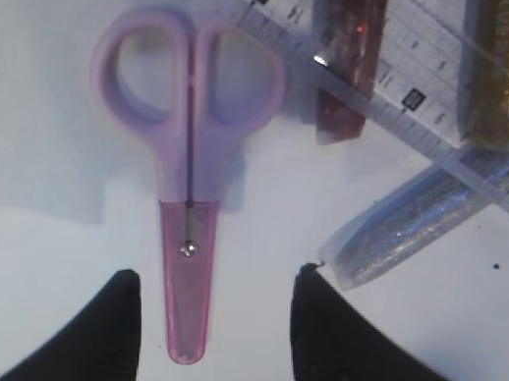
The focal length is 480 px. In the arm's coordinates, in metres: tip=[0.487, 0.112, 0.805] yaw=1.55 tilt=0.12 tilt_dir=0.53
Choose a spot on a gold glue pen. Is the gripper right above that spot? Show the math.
Gold glue pen: at (498, 45)
Where the gripper would land: (209, 225)
Gap right in the picture ≈ 0.076 m
Gap up in the picture ≈ 0.056 m
Picture right, in the arm's axes = (cos(yaw), sin(yaw)) = (cos(1.55), sin(1.55)) = (0.021, 1.000)
Picture up, in the arm's axes = (-sin(yaw), cos(yaw)) = (-1.000, 0.021)
Move = gap right × picture right + gap up × picture up = 0.076 × (0.021, 1.000) + 0.056 × (-1.000, 0.021) = (-0.054, 0.077) m
New position = tip + move = (0.487, 0.112) + (-0.054, 0.077) = (0.433, 0.189) m
Distance to move = √((-0.054)² + 0.077²) = 0.094 m
Lined up (within 0.02 m)? 0.094 ≥ 0.02, so no
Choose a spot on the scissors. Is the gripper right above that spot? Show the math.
Scissors: at (189, 173)
Where the gripper would land: (209, 225)
Gap right in the picture ≈ -0.006 m
Gap up in the picture ≈ 0.018 m
Picture right, in the arm's axes = (cos(yaw), sin(yaw)) = (cos(1.55), sin(1.55)) = (0.021, 1.000)
Picture up, in the arm's axes = (-sin(yaw), cos(yaw)) = (-1.000, 0.021)
Move = gap right × picture right + gap up × picture up = -0.006 × (0.021, 1.000) + 0.018 × (-1.000, 0.021) = (-0.018, -0.006) m
New position = tip + move = (0.487, 0.112) + (-0.018, -0.006) = (0.469, 0.106) m
Distance to move = √((-0.018)² + (-0.006)²) = 0.019 m
Lined up (within 0.02 m)? 0.019 < 0.02, so yes
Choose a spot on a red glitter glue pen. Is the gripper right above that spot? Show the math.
Red glitter glue pen: at (351, 45)
Where the gripper would land: (209, 225)
Gap right in the picture ≈ 0.035 m
Gap up in the picture ≈ 0.057 m
Picture right, in the arm's axes = (cos(yaw), sin(yaw)) = (cos(1.55), sin(1.55)) = (0.021, 1.000)
Picture up, in the arm's axes = (-sin(yaw), cos(yaw)) = (-1.000, 0.021)
Move = gap right × picture right + gap up × picture up = 0.035 × (0.021, 1.000) + 0.057 × (-1.000, 0.021) = (-0.056, 0.036) m
New position = tip + move = (0.487, 0.112) + (-0.056, 0.036) = (0.431, 0.148) m
Distance to move = √((-0.056)² + 0.036²) = 0.067 m
Lined up (within 0.02 m)? 0.067 ≥ 0.02, so no
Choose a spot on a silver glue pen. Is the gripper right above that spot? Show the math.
Silver glue pen: at (424, 227)
Where the gripper would land: (209, 225)
Gap right in the picture ≈ 0.066 m
Gap up in the picture ≈ 0.000 m
Picture right, in the arm's axes = (cos(yaw), sin(yaw)) = (cos(1.55), sin(1.55)) = (0.021, 1.000)
Picture up, in the arm's axes = (-sin(yaw), cos(yaw)) = (-1.000, 0.021)
Move = gap right × picture right + gap up × picture up = 0.066 × (0.021, 1.000) + 0.000 × (-1.000, 0.021) = (0.001, 0.066) m
New position = tip + move = (0.487, 0.112) + (0.001, 0.066) = (0.488, 0.178) m
Distance to move = √(0.001² + 0.066²) = 0.066 m
Lined up (within 0.02 m)? 0.066 ≥ 0.02, so no
